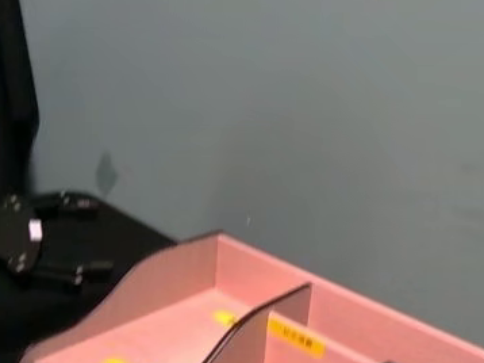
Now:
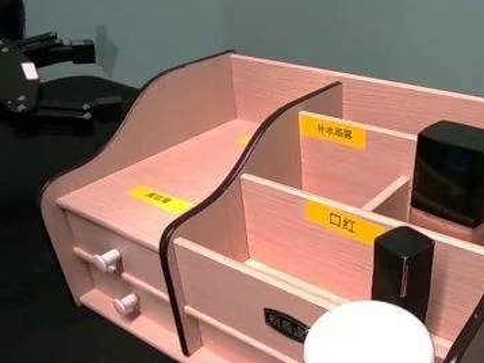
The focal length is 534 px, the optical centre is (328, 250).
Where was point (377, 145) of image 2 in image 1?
[333, 359]
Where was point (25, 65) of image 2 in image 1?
[32, 224]
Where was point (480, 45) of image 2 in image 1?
[440, 254]
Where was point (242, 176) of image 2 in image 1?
out of view
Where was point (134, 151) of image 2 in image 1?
[115, 318]
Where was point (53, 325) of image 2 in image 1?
out of view
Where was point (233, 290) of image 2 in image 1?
out of view
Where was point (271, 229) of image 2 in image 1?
out of view
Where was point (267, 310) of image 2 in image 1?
out of view
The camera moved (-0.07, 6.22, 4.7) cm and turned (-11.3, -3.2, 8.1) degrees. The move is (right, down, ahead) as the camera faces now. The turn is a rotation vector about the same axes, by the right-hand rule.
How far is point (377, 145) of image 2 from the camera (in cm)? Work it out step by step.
Match in image 1: (333, 359)
Lens distortion: small
Without the rotation = (333, 359) rotated by (11.3, 3.2, -8.1) degrees = (370, 249)
Parallax in y = 249 − 145 = 104 px
Pixels from centre = 249 − 250 = -1 px
Depth = (focal length × move down − pixels from centre × move ahead) / parallax = (534 × 6.22 − (-1) × 4.7) / 104 = (3321.48 − (-4.7)) / 104 = 3326.18 / 104 = 32.0 cm
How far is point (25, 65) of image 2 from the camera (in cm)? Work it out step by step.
Match in image 1: (32, 224)
Lens distortion: small
Without the rotation = (32, 224) rotated by (11.3, 3.2, -8.1) degrees = (56, 159)
Parallax in y = 159 − 65 = 94 px
Pixels from centre = 159 − 250 = -91 px
Depth = (focal length × move down − pixels from centre × move ahead) / parallax = (534 × 6.22 − (-91) × 4.7) / 94 = (3321.48 − (-427.7)) / 94 = 3749.18 / 94 = 39.9 cm
